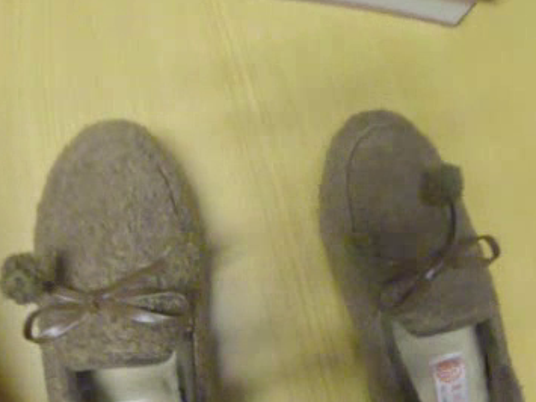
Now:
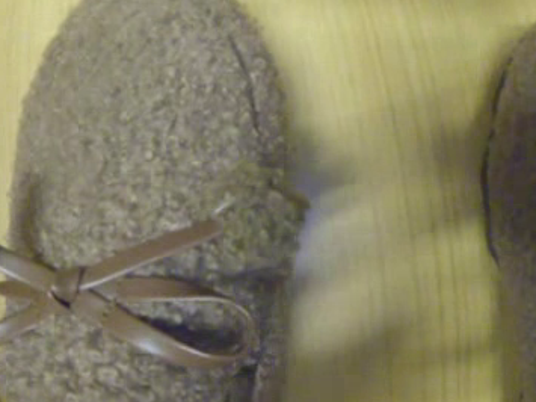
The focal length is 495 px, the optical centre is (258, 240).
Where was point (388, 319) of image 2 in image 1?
[275, 326]
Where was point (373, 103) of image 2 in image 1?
[250, 190]
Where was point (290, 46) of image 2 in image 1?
[194, 157]
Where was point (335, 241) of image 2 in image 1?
[234, 279]
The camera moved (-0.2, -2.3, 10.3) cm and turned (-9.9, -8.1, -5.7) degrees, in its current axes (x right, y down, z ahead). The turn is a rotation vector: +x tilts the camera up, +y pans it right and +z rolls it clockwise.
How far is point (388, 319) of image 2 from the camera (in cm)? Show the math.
Same point in image 1: (275, 326)
Lens distortion: too large to triangulate
Depth ≈ 17.2 cm
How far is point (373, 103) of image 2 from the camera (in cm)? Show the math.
Same point in image 1: (250, 190)
Lens distortion: too large to triangulate
Depth ≈ 17.4 cm
